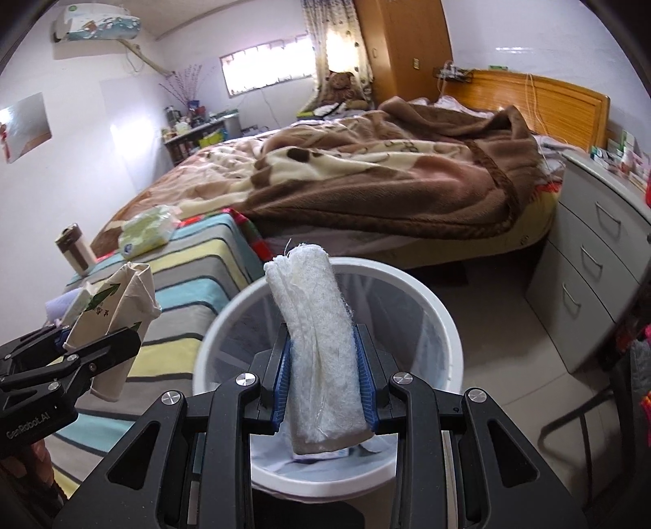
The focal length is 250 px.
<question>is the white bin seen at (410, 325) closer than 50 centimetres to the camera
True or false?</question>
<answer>True.</answer>
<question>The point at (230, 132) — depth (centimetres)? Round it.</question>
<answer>205 centimetres.</answer>
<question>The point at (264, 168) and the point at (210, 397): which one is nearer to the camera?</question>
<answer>The point at (210, 397).</answer>
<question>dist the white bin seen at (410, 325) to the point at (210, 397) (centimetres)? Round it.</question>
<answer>23 centimetres.</answer>
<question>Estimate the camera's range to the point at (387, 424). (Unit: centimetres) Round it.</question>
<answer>6 centimetres.</answer>
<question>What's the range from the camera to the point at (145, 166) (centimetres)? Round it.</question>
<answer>168 centimetres.</answer>
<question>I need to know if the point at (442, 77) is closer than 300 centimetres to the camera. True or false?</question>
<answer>True.</answer>
